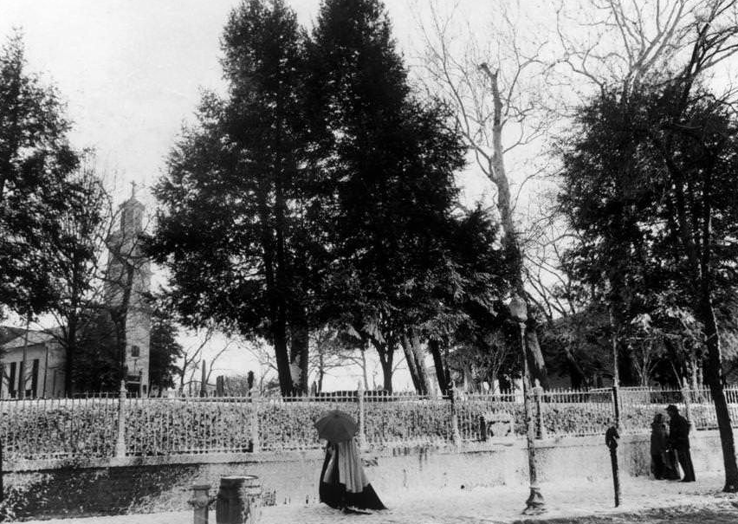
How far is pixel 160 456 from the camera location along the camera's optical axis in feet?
39.8

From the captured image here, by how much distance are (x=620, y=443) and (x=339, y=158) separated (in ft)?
43.1

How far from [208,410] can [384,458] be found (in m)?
3.80

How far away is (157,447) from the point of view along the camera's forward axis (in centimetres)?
1239

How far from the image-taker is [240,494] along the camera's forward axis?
30.9ft

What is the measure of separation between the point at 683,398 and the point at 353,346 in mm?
11444

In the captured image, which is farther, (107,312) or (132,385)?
(132,385)

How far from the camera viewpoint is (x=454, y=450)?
1507 centimetres

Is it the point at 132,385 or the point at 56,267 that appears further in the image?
the point at 132,385

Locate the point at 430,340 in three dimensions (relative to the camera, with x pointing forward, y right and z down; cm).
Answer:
(2585, 232, 300)

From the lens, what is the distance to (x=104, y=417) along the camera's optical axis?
1206 cm

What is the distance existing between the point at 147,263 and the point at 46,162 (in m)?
8.63

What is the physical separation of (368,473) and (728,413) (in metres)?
7.82

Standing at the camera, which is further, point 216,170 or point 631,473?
point 216,170

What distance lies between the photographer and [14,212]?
2298 centimetres

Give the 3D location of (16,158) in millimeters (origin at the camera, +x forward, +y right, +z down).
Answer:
(23962, -12672, -3710)

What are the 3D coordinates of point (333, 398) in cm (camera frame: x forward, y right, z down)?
(1460, -76, 296)

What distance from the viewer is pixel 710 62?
50.8ft

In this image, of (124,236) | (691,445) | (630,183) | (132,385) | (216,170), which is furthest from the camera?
(132,385)

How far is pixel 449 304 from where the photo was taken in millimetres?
24699

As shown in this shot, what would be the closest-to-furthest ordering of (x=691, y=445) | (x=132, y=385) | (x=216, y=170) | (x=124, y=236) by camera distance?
(x=691, y=445)
(x=216, y=170)
(x=124, y=236)
(x=132, y=385)

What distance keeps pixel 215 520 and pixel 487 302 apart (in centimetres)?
1658

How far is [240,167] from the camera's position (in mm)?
24449
